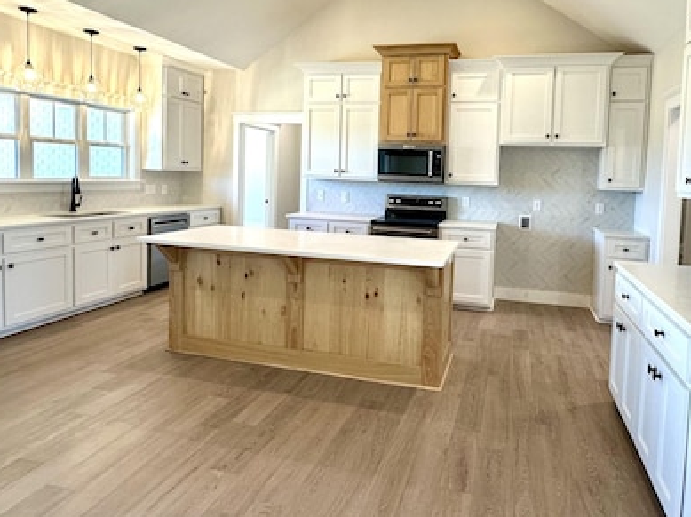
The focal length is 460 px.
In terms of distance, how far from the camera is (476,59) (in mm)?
4436

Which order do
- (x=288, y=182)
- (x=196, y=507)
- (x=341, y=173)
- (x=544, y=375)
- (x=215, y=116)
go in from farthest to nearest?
1. (x=288, y=182)
2. (x=215, y=116)
3. (x=341, y=173)
4. (x=544, y=375)
5. (x=196, y=507)

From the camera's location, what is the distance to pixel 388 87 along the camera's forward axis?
4.70 metres

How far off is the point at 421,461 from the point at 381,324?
954mm

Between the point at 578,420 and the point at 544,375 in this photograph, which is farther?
the point at 544,375

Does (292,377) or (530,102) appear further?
(530,102)

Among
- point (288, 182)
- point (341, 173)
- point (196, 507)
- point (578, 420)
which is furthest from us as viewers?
point (288, 182)

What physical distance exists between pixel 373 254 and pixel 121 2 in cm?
329

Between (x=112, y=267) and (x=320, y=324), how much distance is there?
2732mm

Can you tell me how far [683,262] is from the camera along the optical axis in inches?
151

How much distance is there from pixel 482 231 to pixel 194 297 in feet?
8.86

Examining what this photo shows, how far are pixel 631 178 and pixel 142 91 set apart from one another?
5.50 metres

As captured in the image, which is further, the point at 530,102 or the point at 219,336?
the point at 530,102

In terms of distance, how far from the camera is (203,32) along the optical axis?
4892 millimetres

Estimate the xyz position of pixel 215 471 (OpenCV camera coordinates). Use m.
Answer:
(-0.57, 0.96, 2.38)

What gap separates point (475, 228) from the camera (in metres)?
4.54

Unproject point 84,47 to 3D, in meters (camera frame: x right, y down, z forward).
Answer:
(-2.75, -2.29, 5.01)

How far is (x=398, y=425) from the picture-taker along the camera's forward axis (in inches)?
106

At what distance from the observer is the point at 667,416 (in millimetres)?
1822

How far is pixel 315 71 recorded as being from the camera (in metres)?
5.13

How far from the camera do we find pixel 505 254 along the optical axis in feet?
16.4

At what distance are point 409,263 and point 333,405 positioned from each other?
0.99 m

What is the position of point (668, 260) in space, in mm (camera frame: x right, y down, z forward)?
(2694, 13, 3542)
